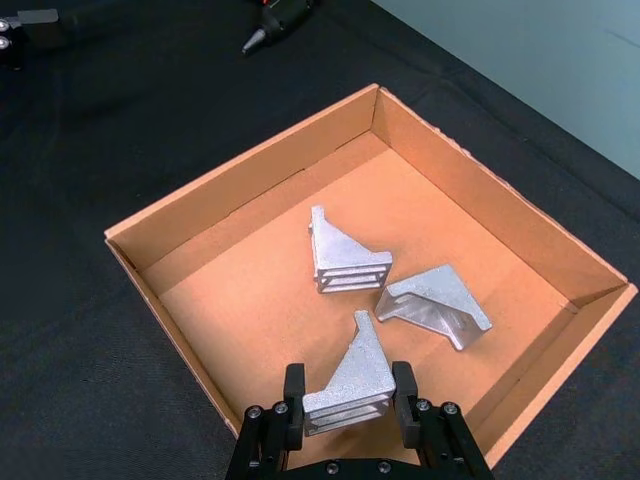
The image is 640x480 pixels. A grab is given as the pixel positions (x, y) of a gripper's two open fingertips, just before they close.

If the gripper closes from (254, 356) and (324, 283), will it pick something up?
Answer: No

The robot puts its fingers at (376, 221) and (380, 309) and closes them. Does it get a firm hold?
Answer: No

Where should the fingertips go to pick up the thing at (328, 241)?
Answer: [[311, 323], [358, 233]]

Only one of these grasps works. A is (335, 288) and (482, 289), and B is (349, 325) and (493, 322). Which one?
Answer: B

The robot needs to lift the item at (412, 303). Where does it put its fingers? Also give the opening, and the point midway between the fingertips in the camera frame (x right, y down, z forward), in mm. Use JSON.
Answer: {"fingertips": [[345, 335], [479, 288]], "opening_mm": 86, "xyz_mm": [55, 40, 224]}

